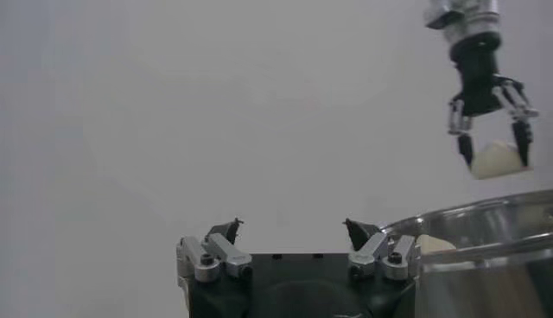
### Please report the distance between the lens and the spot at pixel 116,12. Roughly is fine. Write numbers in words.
Sixty-six centimetres

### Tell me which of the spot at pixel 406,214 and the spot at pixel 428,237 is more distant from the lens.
The spot at pixel 406,214

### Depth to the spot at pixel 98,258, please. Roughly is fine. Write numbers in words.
Sixty-one centimetres

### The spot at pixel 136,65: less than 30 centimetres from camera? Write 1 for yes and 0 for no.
0

